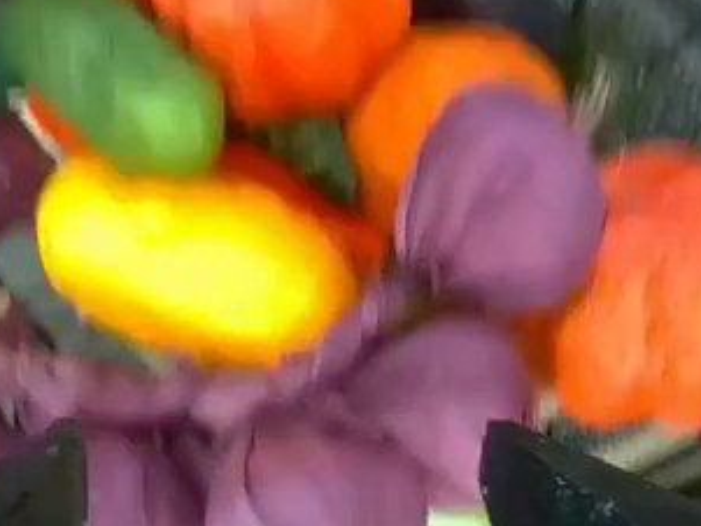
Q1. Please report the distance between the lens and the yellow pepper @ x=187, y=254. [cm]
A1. 20.3 cm.

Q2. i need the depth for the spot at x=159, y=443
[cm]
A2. Roughly 19.2 cm from the viewpoint.

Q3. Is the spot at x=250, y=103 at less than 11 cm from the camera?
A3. no

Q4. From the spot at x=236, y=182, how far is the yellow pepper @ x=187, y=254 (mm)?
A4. Approximately 27 mm.

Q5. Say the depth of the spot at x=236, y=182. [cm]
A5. Roughly 21.6 cm from the viewpoint.

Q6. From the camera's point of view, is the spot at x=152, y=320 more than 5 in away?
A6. yes

